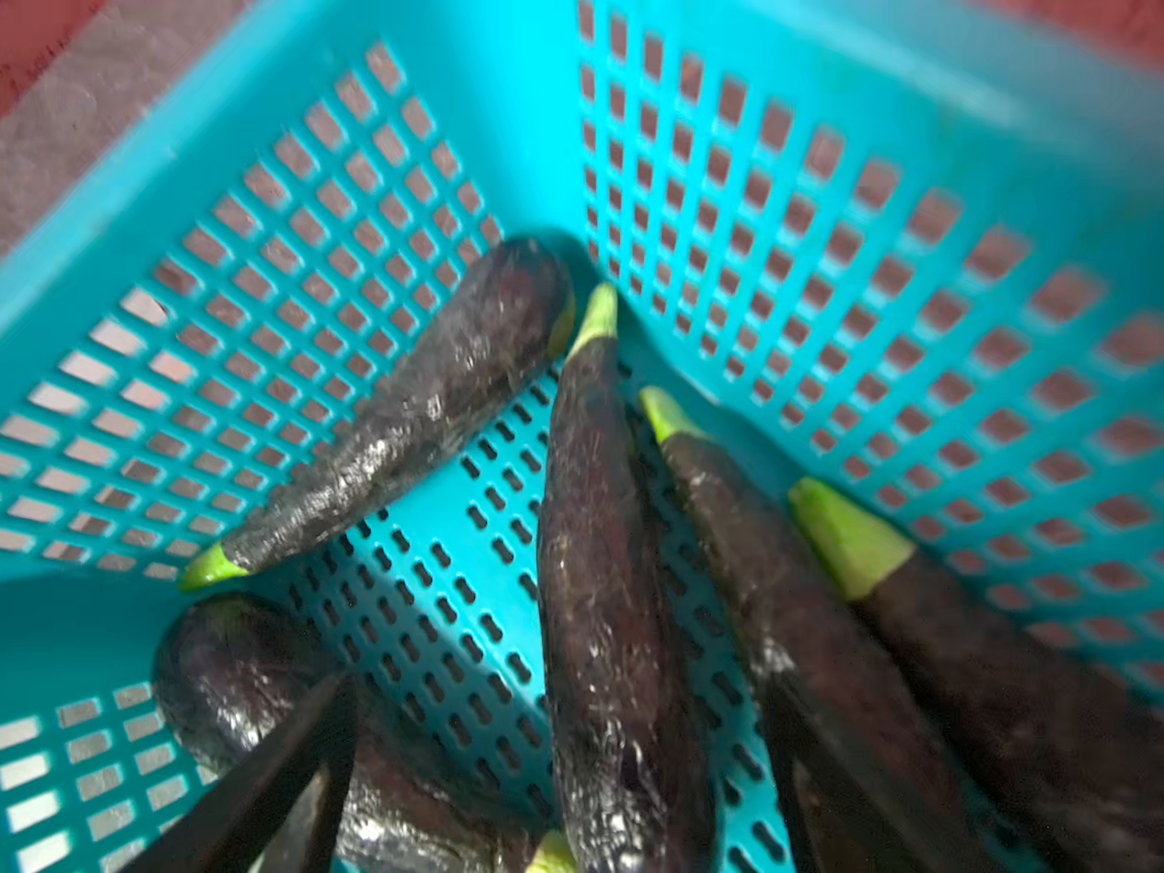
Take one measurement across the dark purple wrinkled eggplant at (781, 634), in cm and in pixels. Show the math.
Physical size ≈ 2.7 cm
Edge pixels: (744, 661), (836, 595)
Size in pixels = √((836 − 744)² + (661 − 595)²) = 113 px
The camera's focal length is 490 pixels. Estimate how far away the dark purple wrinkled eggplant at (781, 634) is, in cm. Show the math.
Distance = focal length × physical size / size in pixels = 490 × 2.7 / 113 = 11.7 cm
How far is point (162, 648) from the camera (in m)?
0.153
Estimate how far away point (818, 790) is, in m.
0.071
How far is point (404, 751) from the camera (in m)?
0.144
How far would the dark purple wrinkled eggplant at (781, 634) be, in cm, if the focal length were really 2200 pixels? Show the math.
Distance = focal length × physical size / size in pixels = 2200 × 2.7 / 113 = 52.6 cm
